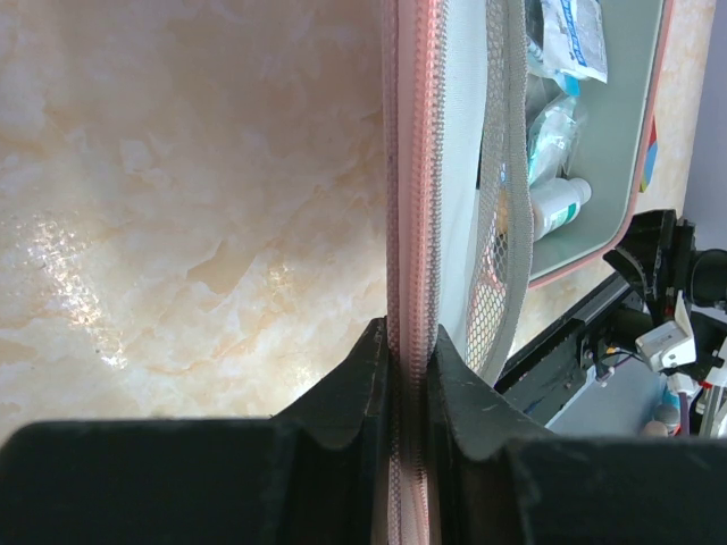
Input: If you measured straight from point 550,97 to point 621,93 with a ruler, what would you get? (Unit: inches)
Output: approximately 2.4 inches
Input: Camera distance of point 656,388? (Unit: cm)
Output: approximately 97.5 centimetres
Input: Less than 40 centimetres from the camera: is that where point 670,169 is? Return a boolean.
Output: false
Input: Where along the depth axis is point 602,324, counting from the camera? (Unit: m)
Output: approximately 0.687 metres
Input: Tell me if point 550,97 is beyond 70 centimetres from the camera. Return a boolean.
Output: false
